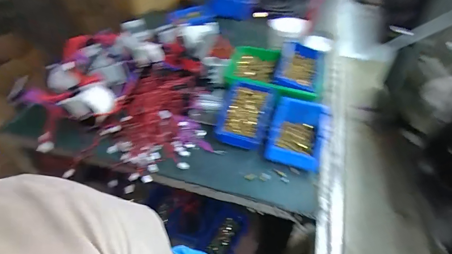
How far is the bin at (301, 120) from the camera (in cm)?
61.6
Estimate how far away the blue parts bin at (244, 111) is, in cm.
65.7
